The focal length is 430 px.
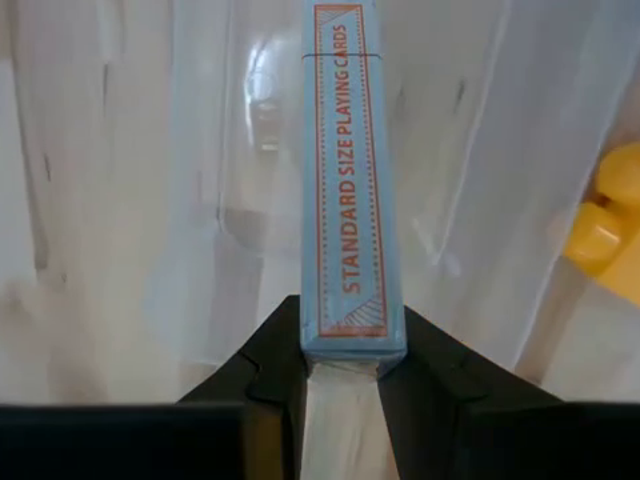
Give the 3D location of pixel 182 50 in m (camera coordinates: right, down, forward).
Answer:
(-0.064, -0.087, 0.196)

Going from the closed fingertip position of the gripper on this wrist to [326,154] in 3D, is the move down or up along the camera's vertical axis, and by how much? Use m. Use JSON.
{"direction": "up", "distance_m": 0.038}

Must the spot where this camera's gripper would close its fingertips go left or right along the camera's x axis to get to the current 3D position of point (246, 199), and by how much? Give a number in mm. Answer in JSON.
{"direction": "left", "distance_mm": 45}

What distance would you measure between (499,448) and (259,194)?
185 millimetres

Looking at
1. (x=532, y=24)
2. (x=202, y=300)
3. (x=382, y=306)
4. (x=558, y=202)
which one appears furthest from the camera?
(x=202, y=300)

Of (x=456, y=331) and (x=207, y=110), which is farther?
(x=456, y=331)

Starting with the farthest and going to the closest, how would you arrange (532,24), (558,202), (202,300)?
(202,300), (558,202), (532,24)

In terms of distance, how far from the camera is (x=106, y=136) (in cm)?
21.2

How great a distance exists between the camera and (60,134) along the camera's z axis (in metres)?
0.212

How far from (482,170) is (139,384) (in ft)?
0.792

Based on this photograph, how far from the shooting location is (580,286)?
0.237m

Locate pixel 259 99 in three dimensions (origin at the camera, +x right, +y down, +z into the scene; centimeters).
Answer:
(-2.9, -6.7, 20.4)

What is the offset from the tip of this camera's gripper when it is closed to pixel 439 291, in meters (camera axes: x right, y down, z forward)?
(0.060, 0.008, 0.131)

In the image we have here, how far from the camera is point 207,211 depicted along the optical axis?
0.742 ft

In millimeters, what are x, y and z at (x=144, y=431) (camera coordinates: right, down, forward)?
(-14, 15, 34)

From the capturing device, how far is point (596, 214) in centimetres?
19.8

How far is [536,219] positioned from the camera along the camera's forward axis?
0.733 ft

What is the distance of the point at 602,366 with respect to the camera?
0.257 m

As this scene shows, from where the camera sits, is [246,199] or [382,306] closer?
[382,306]

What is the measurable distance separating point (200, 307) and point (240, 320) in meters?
0.025

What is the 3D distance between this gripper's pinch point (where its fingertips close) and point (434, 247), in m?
0.134

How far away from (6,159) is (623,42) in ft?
0.983

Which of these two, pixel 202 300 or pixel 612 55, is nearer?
pixel 612 55

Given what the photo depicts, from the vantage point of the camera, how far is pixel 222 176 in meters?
0.219

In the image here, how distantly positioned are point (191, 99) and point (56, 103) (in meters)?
0.068

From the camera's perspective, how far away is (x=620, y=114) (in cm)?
20.3

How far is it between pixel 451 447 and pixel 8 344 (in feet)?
0.974
